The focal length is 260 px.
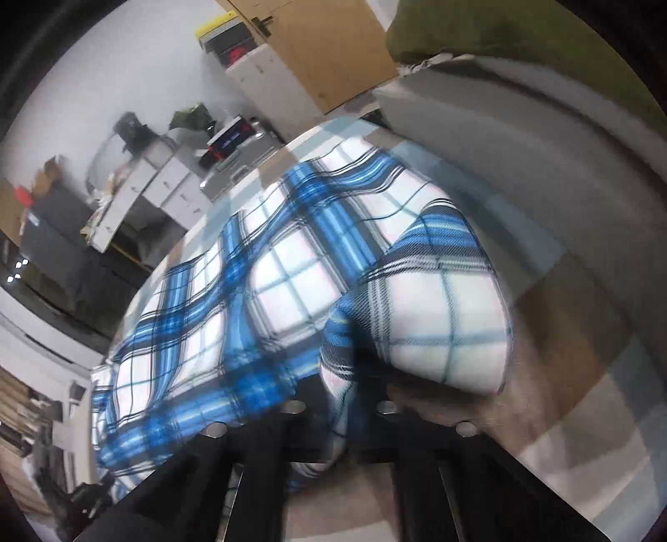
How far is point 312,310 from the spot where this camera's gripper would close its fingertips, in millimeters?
28

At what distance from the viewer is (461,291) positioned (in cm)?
9.0

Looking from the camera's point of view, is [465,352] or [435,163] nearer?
[465,352]

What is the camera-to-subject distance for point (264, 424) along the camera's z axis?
0.070 meters

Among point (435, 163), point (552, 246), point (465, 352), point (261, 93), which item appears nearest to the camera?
point (465, 352)

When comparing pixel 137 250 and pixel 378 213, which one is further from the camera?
pixel 137 250

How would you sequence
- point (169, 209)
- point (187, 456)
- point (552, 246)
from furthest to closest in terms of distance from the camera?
point (169, 209) → point (552, 246) → point (187, 456)

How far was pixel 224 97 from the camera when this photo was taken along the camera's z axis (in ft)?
4.012

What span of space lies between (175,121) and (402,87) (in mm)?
1645

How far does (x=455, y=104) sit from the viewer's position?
0.124 m

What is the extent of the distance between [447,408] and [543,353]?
0.190 ft

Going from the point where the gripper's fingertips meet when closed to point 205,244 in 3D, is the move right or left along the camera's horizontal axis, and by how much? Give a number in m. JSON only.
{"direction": "left", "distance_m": 0.204}

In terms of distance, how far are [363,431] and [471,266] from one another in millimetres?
73

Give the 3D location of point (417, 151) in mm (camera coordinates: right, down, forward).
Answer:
(73, -126, 209)

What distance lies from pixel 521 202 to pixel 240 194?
0.378 meters

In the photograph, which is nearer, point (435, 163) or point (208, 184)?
point (435, 163)

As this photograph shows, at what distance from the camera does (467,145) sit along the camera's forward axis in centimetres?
14.4

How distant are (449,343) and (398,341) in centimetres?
2.0

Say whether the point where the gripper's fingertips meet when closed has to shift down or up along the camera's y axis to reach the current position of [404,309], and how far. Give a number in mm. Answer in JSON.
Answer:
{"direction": "up", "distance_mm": 28}

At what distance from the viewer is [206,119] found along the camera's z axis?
120.8cm

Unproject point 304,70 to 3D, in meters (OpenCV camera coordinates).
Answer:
(-0.237, -1.466, 1.277)

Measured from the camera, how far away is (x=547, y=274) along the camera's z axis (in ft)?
0.356

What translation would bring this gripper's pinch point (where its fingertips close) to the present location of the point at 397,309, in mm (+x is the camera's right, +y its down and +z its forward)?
(21, -27, -35)

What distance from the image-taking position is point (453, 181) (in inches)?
6.79

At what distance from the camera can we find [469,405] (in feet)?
0.343

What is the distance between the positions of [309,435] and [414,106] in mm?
230

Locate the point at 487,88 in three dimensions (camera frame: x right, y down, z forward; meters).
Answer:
(0.102, -0.136, 0.114)
